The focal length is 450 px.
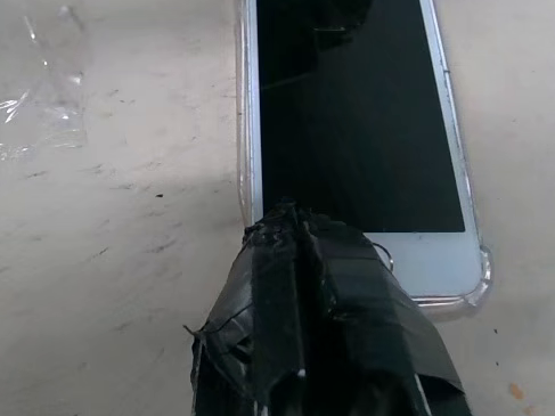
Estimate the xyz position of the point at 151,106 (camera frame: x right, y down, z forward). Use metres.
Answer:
(-0.037, -0.029, 0.128)

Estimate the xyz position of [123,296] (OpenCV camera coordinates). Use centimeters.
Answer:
(-3.9, 2.3, 11.2)

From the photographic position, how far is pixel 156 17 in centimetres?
13.6

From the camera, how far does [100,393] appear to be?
105mm

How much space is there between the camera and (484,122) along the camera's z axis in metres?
0.134

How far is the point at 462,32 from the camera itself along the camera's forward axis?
0.467ft

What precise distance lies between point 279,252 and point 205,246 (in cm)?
4.5

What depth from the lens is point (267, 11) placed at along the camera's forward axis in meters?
0.136

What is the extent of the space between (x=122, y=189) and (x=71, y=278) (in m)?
0.027

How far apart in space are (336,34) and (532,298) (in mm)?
91

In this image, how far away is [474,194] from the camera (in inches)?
5.01

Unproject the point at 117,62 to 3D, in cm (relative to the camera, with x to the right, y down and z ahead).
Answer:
(-4.8, -4.4, 13.1)

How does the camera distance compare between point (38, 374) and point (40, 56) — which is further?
point (40, 56)

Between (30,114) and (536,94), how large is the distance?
15.0 cm

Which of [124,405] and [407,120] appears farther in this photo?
[407,120]

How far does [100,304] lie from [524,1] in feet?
0.522

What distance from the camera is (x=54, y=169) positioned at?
120 millimetres

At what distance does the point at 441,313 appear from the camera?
0.117m

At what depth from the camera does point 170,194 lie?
121 mm

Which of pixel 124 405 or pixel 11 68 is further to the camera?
pixel 11 68

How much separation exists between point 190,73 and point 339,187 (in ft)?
0.181
